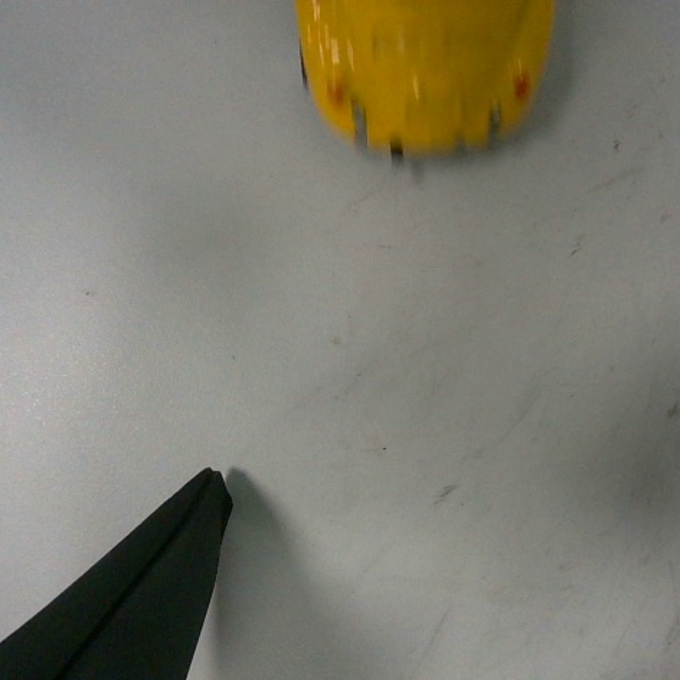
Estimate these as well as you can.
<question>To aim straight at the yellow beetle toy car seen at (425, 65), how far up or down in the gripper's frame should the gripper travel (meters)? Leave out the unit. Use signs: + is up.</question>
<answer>+0.064</answer>
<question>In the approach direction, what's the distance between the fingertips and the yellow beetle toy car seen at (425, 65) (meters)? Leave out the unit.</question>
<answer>0.026</answer>
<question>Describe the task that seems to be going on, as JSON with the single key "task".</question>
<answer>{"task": "moving the gripper near a toy car, possibly to pick it up"}</answer>
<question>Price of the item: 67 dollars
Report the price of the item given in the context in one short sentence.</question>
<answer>The price of the item is 67 dollars.</answer>
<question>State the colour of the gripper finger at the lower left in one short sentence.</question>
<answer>The gripper finger is black.</answer>
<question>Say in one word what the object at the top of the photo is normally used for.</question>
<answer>Play</answer>
